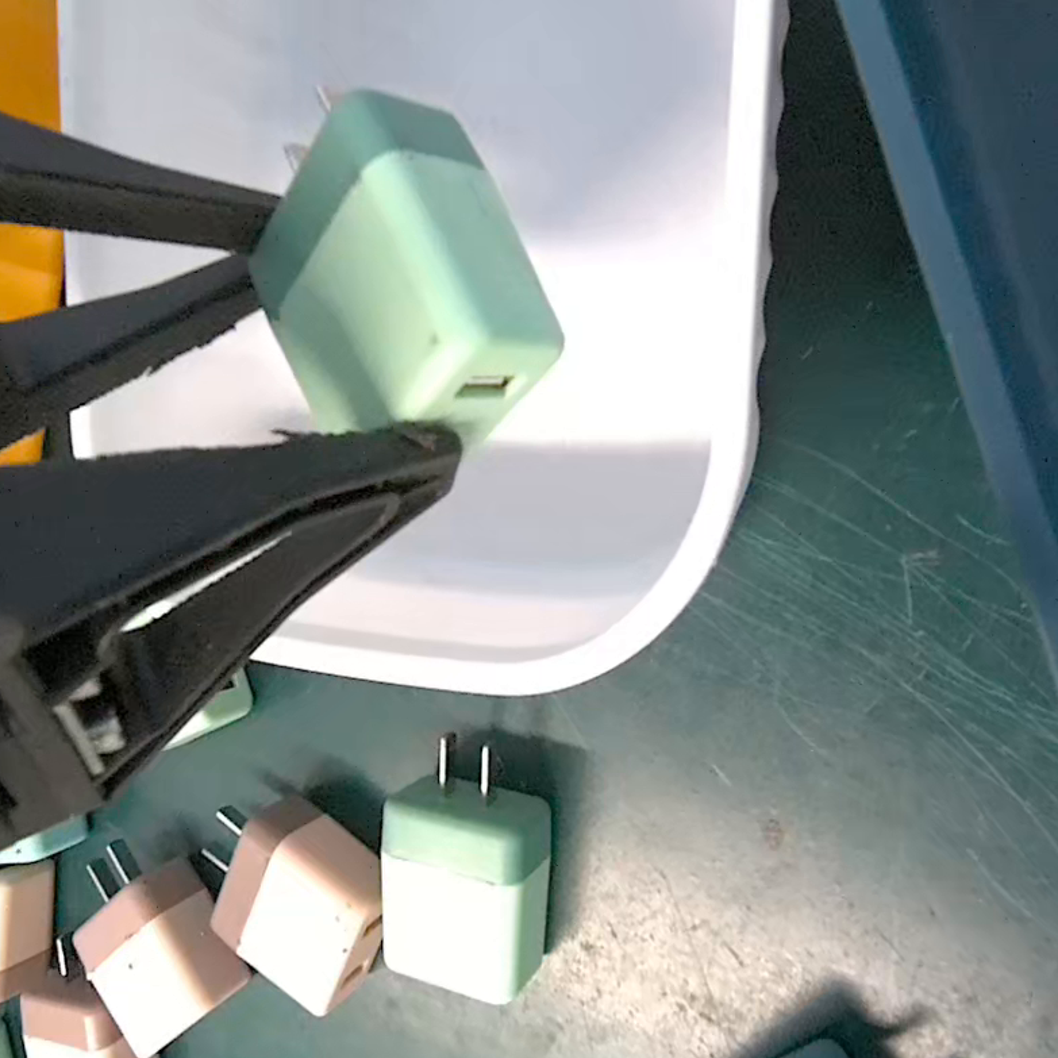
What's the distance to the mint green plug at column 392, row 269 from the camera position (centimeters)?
In camera coordinates, the mint green plug at column 392, row 269 has a depth of 13.9cm.

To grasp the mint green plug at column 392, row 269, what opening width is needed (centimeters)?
The real width of the mint green plug at column 392, row 269 is roughly 4.4cm.

